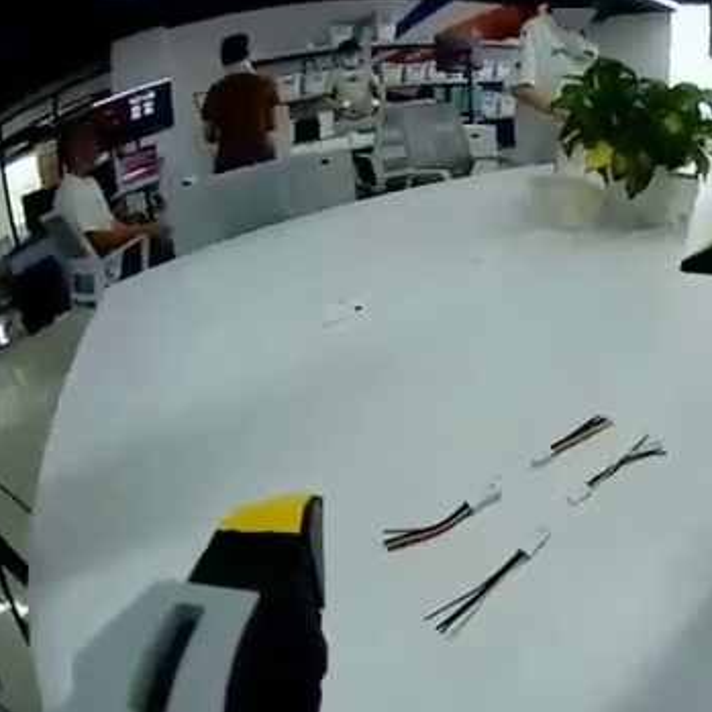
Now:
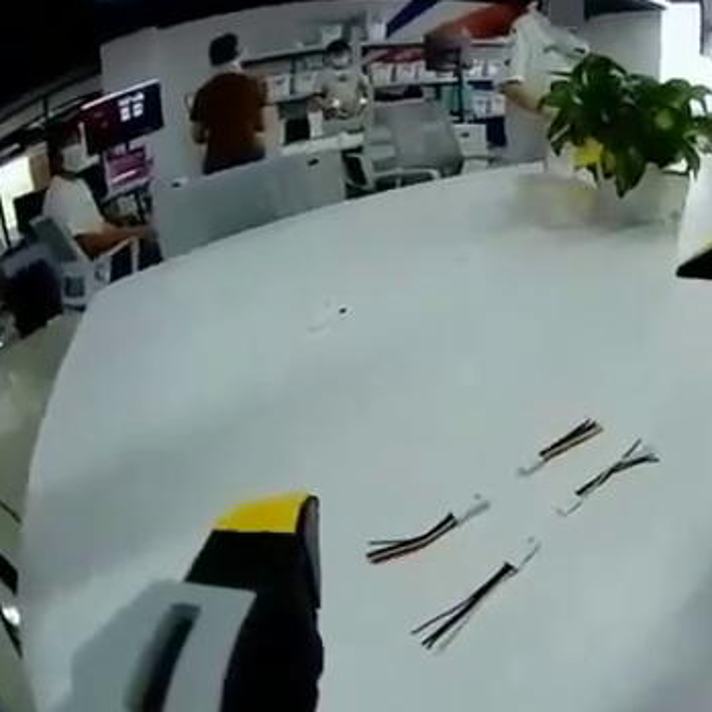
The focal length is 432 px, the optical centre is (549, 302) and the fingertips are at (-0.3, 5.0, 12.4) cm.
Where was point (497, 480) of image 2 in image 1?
[510, 470]
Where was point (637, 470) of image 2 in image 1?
[645, 462]
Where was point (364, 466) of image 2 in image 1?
[376, 459]
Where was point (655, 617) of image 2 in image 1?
[663, 605]
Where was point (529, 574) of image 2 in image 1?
[541, 562]
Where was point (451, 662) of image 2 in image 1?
[463, 649]
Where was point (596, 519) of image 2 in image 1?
[606, 509]
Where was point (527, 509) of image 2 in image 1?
[539, 498]
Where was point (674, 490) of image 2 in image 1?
[682, 484]
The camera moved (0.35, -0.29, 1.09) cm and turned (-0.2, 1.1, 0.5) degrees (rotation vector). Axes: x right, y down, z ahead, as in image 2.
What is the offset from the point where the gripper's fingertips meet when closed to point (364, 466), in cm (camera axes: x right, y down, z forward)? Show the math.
Same point in image 1: (376, 459)
Lens distortion: too large to triangulate
Depth by eye ≈ 30.1 cm
Right of the camera ≈ -14.6 cm
Down from the camera ≈ 12.9 cm
From the fingertips = (right, down, depth) - fingertips = (-14.6, 12.9, 30.1) - (-0.3, 5.0, 12.4) = (-14.3, 7.9, 17.7) cm
Between the fingers? no
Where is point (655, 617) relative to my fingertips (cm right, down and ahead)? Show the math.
Same point in image 1: (663, 605)
Lens distortion: too large to triangulate
Depth by eye ≈ 19.9 cm
Right of the camera ≈ 6.3 cm
Down from the camera ≈ 18.5 cm
From the fingertips = (right, down, depth) - fingertips = (6.3, 18.5, 19.9) - (-0.3, 5.0, 12.4) = (6.6, 13.5, 7.5) cm
Between the fingers? no
